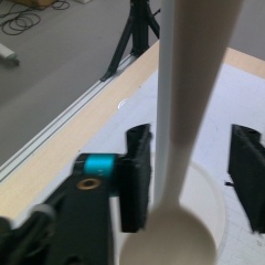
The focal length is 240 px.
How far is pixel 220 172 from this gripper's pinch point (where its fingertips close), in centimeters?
33.8

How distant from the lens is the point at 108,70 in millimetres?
1483

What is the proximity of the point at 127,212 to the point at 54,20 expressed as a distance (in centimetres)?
205.7

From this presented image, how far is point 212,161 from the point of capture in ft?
1.406

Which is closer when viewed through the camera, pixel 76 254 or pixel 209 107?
pixel 76 254

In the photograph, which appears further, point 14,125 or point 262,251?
point 14,125

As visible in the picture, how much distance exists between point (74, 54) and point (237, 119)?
1.376m

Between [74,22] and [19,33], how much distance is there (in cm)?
37.9

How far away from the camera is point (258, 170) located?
7.8 centimetres

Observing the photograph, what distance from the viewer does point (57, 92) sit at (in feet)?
4.703

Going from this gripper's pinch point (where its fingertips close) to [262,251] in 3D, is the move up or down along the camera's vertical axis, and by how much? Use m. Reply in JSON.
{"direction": "down", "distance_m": 0.172}

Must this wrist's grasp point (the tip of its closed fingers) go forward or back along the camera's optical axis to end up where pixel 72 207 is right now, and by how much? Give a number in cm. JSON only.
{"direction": "back", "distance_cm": 4.6}

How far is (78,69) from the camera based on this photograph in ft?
5.061

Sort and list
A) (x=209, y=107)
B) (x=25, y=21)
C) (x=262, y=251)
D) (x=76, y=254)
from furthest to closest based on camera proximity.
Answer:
(x=25, y=21) → (x=209, y=107) → (x=262, y=251) → (x=76, y=254)

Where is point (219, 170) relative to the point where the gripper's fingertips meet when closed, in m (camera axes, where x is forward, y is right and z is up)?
(0.306, 0.131, -0.062)

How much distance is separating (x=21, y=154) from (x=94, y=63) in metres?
0.715

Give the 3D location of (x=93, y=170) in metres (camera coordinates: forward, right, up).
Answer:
(0.083, -0.013, -0.013)

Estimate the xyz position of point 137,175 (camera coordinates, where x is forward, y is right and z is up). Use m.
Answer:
(0.083, 0.002, -0.015)

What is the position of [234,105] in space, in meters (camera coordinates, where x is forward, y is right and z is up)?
(0.507, 0.227, 0.061)

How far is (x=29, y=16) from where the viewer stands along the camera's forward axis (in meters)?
1.909

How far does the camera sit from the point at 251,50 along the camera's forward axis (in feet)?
4.981

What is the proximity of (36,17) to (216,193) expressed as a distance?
6.490 ft

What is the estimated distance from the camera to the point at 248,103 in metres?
0.508

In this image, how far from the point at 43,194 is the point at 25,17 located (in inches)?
73.96

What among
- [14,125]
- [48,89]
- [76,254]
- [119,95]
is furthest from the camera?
[48,89]

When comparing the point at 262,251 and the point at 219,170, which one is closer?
the point at 262,251

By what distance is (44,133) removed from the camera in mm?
1262
